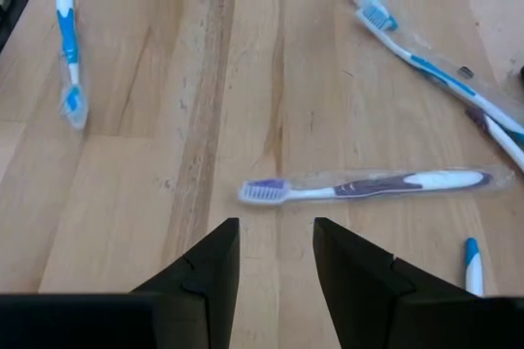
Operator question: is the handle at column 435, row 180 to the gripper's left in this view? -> no
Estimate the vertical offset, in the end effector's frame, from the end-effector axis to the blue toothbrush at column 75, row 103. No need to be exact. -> You'd move 3 cm up.
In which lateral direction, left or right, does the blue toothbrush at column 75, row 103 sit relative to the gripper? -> Looks like left.
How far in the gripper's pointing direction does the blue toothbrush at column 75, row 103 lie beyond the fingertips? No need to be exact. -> About 12 cm along the axis.
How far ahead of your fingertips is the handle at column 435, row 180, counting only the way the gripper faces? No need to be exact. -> 11 cm in the pointing direction.
